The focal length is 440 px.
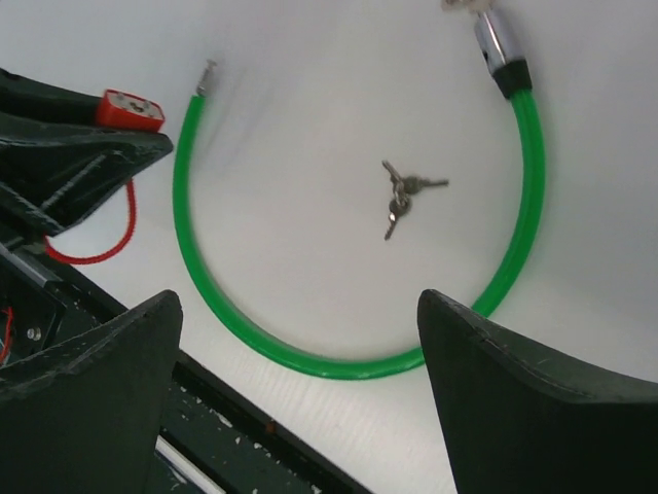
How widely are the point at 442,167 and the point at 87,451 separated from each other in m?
0.28

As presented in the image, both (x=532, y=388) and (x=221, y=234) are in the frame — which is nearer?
(x=532, y=388)

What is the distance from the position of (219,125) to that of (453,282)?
0.781 ft

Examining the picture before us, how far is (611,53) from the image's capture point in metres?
0.28

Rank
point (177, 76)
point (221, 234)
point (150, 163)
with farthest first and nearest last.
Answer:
point (177, 76), point (221, 234), point (150, 163)

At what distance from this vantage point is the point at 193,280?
36.3cm

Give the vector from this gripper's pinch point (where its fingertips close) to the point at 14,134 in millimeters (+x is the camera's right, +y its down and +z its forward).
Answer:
(-135, -70, 45)

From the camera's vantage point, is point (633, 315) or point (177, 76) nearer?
point (633, 315)

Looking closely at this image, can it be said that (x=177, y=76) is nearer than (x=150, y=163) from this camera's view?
No

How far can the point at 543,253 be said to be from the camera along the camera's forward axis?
0.924 ft

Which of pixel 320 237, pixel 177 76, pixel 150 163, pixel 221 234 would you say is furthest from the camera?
pixel 177 76

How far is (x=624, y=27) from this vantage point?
28.2 centimetres

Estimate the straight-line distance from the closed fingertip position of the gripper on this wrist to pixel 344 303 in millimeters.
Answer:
177

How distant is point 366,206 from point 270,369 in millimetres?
144

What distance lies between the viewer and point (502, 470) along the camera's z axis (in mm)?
90

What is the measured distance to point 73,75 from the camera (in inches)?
18.41

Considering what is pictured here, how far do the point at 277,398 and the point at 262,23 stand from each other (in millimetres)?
315

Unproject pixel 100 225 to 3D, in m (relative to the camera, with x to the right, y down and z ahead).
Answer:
(-0.227, -0.021, 0.424)

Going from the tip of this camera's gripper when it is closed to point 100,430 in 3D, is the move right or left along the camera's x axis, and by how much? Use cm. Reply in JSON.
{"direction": "left", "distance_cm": 3.7}

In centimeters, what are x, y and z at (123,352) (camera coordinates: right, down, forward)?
(-4.8, 2.5, 10.0)

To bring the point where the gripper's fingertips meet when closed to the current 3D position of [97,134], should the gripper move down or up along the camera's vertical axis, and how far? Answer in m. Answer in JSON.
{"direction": "up", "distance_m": 0.078}

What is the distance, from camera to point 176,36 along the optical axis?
41.8cm

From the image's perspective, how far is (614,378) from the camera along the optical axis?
80 millimetres

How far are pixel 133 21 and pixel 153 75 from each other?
0.251 feet

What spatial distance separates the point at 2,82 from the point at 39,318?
0.964 feet

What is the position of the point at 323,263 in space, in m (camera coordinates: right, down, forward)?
(-0.005, 0.013, 0.333)

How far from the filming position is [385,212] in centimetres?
32.1
